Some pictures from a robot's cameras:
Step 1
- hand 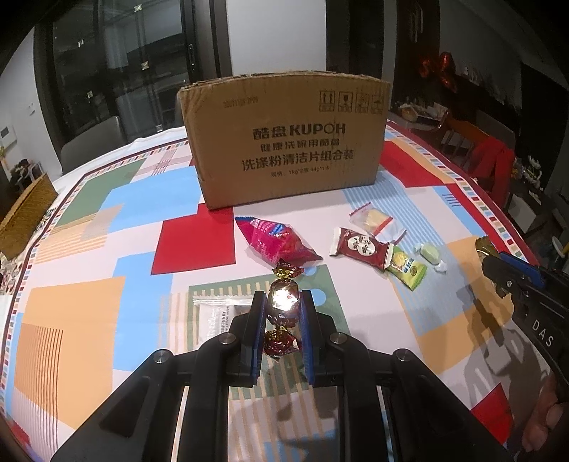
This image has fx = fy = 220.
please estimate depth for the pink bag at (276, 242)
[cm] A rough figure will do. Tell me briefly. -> Looks like 19 centimeters.
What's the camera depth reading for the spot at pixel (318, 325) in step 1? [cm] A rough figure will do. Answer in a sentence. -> It's about 8 centimeters away.
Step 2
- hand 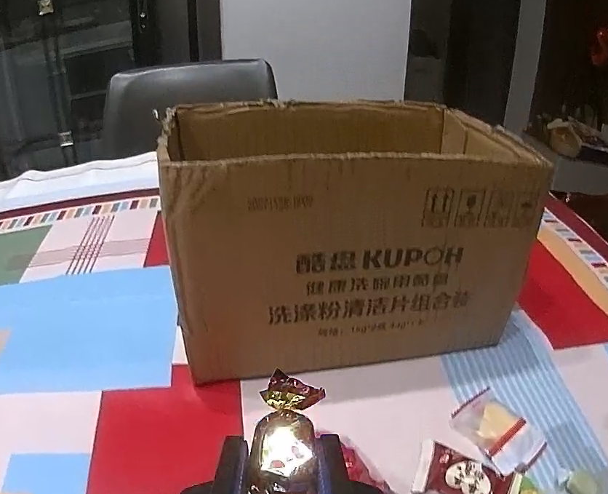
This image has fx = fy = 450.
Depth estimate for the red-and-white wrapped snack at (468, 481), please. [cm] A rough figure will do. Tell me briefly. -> Close to 21 centimeters.
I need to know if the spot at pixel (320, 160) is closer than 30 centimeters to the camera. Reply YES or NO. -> YES.
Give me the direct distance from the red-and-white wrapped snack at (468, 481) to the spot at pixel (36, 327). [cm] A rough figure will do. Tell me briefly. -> Just about 35 centimeters.
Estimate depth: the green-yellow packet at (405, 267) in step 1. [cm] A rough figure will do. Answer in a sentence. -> I'd estimate 18 centimeters.
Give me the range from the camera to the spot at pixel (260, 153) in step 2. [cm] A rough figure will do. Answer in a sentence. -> It's roughly 36 centimeters from the lens.
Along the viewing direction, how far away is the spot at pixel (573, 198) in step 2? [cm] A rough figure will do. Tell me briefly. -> Close to 74 centimeters.
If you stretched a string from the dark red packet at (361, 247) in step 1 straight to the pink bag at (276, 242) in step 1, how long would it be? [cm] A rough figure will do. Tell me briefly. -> Best guess: 8 centimeters.
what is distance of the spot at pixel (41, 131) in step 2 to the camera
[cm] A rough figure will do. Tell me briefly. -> Maybe 143 centimeters.
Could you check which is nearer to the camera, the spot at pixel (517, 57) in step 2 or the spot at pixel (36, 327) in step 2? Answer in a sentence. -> The spot at pixel (36, 327) in step 2 is nearer.
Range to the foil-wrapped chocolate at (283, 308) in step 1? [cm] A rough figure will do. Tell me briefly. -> 11 centimeters, roughly.
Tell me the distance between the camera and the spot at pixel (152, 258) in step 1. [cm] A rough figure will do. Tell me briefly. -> Roughly 22 centimeters from the viewpoint.
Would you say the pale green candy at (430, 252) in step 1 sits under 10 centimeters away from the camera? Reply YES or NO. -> NO.
